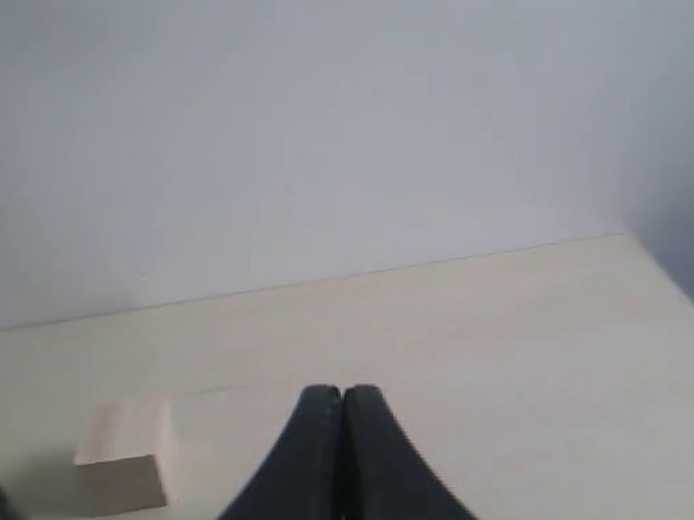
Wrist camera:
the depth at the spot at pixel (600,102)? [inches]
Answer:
Around 27.0 inches.
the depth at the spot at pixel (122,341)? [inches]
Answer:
Around 27.3 inches.
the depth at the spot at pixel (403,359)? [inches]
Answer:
Around 25.5 inches.
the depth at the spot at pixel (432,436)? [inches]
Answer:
Around 22.5 inches.
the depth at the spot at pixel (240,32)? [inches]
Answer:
Around 23.0 inches.
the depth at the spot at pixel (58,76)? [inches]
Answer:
Around 23.0 inches.
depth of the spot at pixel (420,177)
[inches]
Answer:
Around 27.6 inches.
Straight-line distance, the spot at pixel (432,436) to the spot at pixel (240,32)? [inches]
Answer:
Around 15.0 inches.
